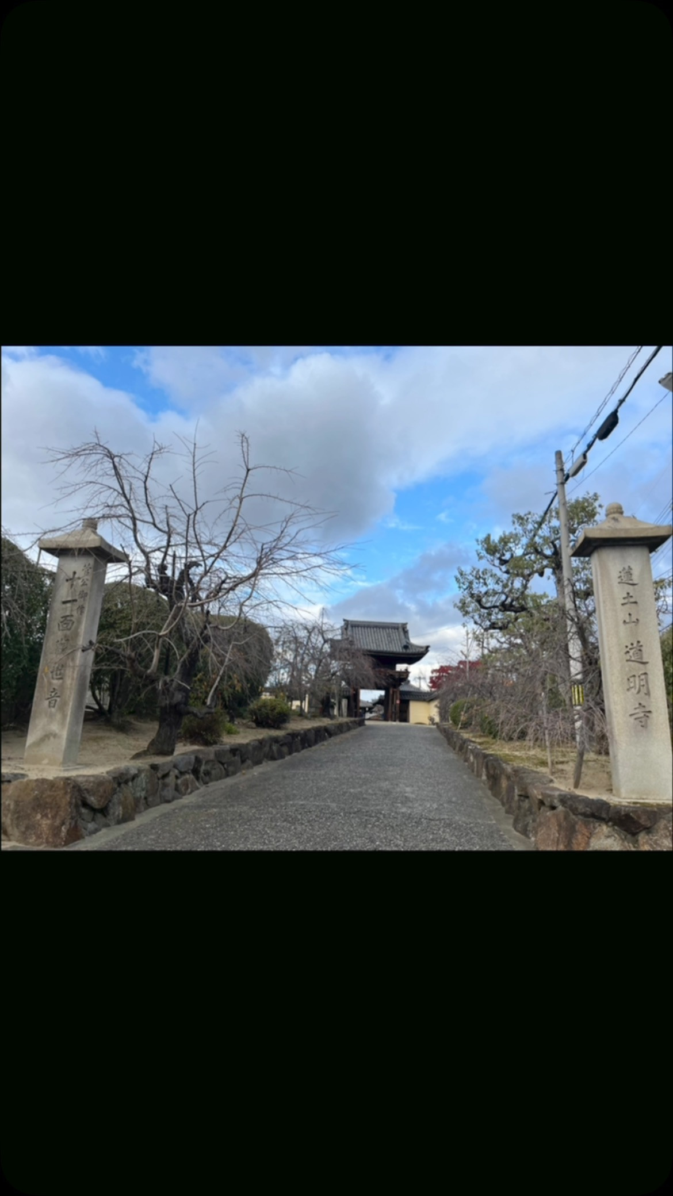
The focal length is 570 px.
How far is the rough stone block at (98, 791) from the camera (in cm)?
360.9
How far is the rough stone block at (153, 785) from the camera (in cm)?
446.5
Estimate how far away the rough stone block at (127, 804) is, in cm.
398.7
